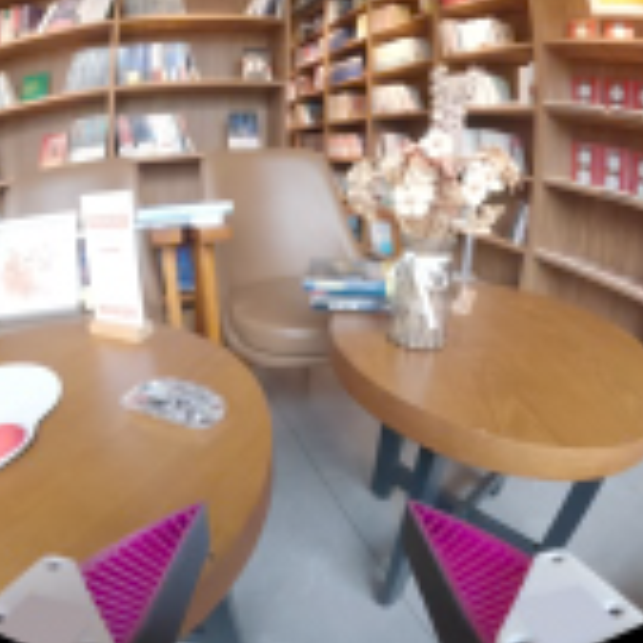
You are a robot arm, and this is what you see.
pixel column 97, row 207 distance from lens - 52 centimeters
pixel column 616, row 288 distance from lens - 145 centimeters
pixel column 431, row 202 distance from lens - 45 centimeters
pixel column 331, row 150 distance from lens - 363 centimeters
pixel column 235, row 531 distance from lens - 27 centimeters
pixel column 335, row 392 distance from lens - 144 centimeters
